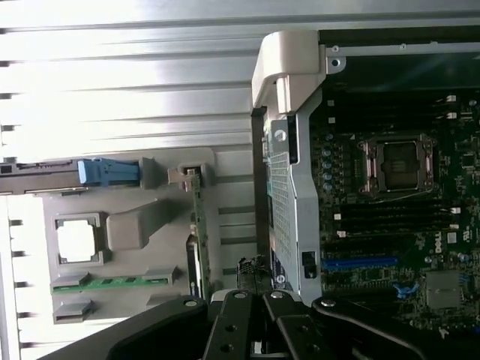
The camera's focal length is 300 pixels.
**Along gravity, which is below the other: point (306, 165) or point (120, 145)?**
Point (120, 145).

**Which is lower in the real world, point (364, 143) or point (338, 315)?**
Point (364, 143).

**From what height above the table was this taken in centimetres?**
Around 37.7 centimetres.

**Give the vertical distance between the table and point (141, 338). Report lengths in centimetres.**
Around 29.4 centimetres.

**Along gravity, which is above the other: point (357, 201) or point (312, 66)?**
Point (312, 66).

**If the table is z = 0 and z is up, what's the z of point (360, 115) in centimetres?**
Around 1.9 centimetres.

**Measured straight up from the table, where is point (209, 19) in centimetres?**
Around 0.0 centimetres.

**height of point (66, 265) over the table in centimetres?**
Around 1.9 centimetres.

